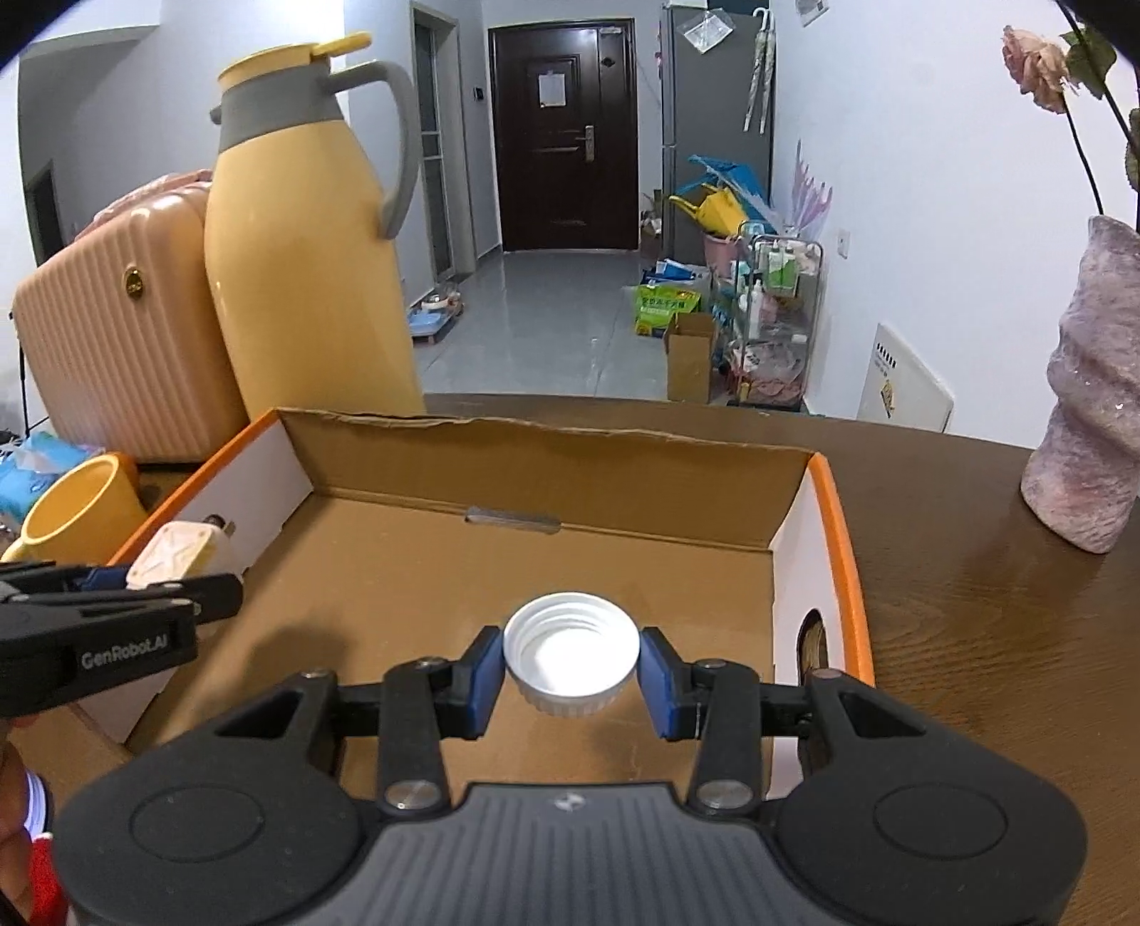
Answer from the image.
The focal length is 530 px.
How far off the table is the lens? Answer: It's 0.21 meters up.
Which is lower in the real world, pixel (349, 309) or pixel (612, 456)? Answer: It's pixel (612, 456).
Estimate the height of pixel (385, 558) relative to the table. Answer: Its height is 0.00 meters.
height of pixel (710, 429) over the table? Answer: It's 0.00 meters up.
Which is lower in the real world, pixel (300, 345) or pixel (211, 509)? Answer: It's pixel (211, 509).
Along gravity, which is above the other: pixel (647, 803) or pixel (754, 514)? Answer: Pixel (647, 803) is higher.
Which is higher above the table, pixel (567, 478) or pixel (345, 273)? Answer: Pixel (345, 273) is higher.
